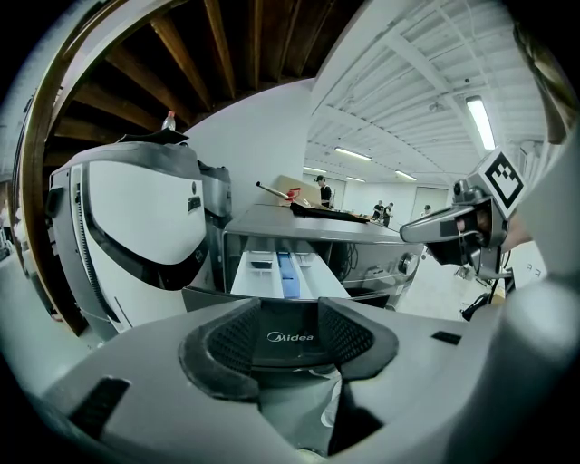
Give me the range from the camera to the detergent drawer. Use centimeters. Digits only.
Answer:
18.5
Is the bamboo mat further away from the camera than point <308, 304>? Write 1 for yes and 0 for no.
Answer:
no bamboo mat visible
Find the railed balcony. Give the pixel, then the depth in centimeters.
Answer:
not in frame
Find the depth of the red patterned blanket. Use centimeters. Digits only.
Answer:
no red patterned blanket visible
